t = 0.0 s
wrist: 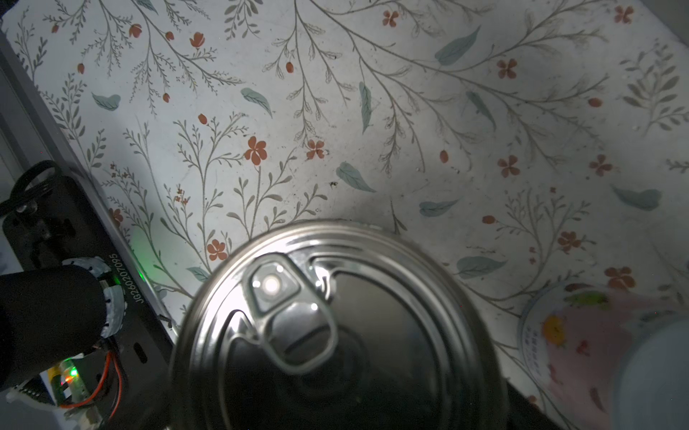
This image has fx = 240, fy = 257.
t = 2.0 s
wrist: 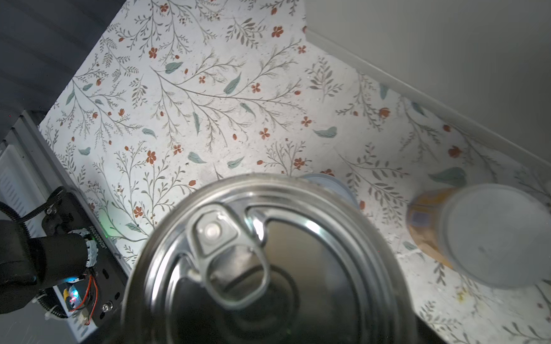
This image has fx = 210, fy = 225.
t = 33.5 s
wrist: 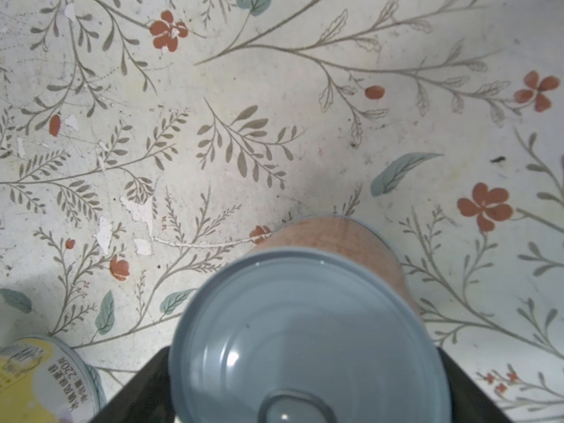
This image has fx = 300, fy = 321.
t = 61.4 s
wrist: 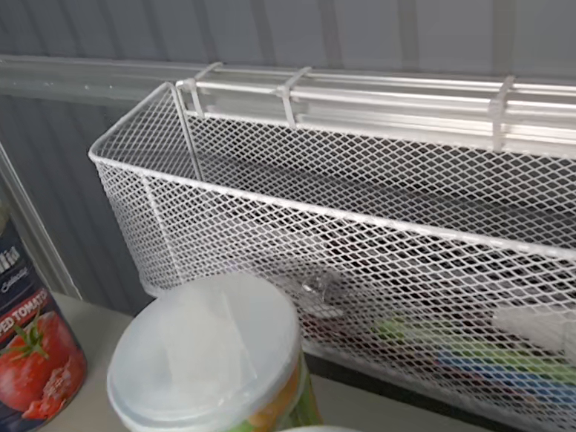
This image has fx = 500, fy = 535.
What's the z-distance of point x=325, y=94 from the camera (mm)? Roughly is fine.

The estimated depth of point x=325, y=94 from the camera is 326mm.

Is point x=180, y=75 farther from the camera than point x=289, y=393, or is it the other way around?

As for point x=180, y=75 and point x=289, y=393, the farther away is point x=180, y=75.

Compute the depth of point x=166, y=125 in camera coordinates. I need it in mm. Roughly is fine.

Point x=166, y=125 lies at roughly 403mm from the camera.

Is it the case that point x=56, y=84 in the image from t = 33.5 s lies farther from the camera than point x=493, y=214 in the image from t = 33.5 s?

yes

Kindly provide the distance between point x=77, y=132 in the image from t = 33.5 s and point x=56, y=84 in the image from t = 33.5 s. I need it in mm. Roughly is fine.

The distance separating point x=77, y=132 in the image from t = 33.5 s and point x=56, y=84 in the image from t = 33.5 s is roughly 27mm.

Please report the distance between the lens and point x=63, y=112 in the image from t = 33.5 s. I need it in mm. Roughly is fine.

The depth at point x=63, y=112 in the image from t = 33.5 s is 166mm.

